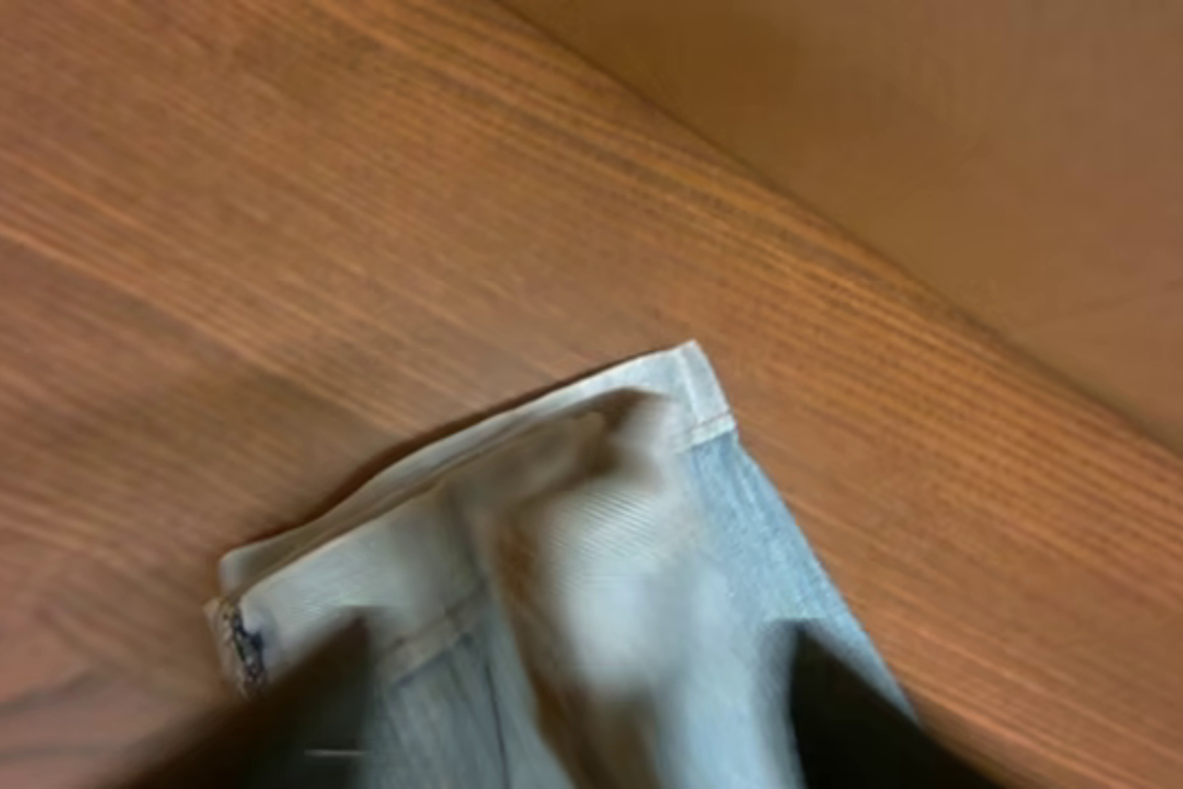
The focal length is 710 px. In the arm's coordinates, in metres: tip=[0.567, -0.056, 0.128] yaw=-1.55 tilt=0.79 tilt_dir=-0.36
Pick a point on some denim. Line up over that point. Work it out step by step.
Denim: at (382, 559)
Spot straight below the gripper: (435, 617)
Gap right in the picture ≈ -0.017 m
Gap up in the picture ≈ 0.015 m
Picture right, in the arm's axes = (cos(yaw), sin(yaw)) = (cos(-1.55), sin(-1.55)) = (0.021, -1.000)
Picture up, in the arm's axes = (-sin(yaw), cos(yaw)) = (1.000, 0.021)
Move = gap right × picture right + gap up × picture up = -0.017 × (0.021, -1.000) + 0.015 × (1.000, 0.021) = (0.015, 0.017) m
Target = tip + move = (0.567, -0.056) + (0.015, 0.017) = (0.582, -0.039) m
Distance to move = √(0.015² + 0.017²) = 0.023 m
Lined up to begin with (within 0.02 m)? 0.023 ≥ 0.02, so no
